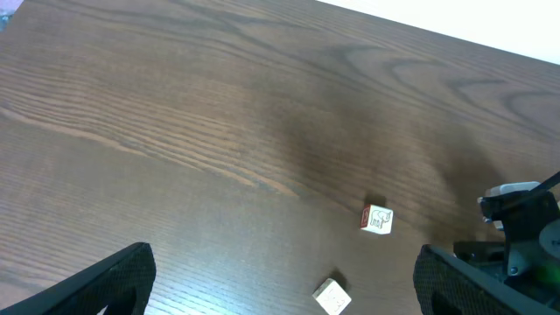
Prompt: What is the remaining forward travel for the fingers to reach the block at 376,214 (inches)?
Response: 8.8 inches

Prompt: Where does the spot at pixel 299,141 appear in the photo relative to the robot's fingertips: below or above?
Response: above

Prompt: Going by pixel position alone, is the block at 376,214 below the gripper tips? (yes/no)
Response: no

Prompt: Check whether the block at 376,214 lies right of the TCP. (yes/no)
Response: yes

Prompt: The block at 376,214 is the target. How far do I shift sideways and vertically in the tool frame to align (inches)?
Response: right: 4.8 inches / down: 6.0 inches

